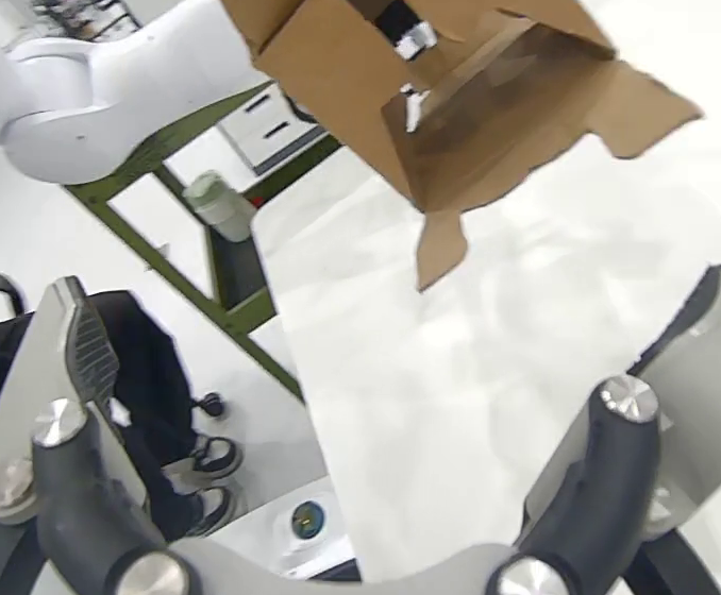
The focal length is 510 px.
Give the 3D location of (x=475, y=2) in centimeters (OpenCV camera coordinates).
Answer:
(3.0, -8.1, 13.1)

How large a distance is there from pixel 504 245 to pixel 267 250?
32.6cm

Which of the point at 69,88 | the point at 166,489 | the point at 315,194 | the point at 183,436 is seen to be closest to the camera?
the point at 69,88

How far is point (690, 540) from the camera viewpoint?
0.278 m

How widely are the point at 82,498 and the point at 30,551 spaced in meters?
0.018

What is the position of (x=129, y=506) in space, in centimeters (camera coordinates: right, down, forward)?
(-3.3, 2.9, 7.3)

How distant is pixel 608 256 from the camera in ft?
1.307

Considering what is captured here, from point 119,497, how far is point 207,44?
0.357 m

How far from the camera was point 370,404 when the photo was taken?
1.440ft

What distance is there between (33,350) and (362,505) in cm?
33.5

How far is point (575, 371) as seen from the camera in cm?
36.2

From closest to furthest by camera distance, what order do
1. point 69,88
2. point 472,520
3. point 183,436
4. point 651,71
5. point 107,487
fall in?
point 107,487 < point 472,520 < point 69,88 < point 651,71 < point 183,436

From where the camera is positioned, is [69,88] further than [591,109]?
Yes

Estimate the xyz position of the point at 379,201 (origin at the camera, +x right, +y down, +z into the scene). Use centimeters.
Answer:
(1.3, -11.2, 59.6)

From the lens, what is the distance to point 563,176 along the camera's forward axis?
467 mm

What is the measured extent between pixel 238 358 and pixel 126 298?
1.856 ft

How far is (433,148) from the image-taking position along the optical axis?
184mm

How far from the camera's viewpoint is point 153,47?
1.170 ft

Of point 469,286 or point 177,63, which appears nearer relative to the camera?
point 177,63

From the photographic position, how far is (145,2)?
5.049ft

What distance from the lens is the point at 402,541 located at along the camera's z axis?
1.183 feet

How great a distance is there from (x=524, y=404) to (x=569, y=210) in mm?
181

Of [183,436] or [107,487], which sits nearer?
[107,487]
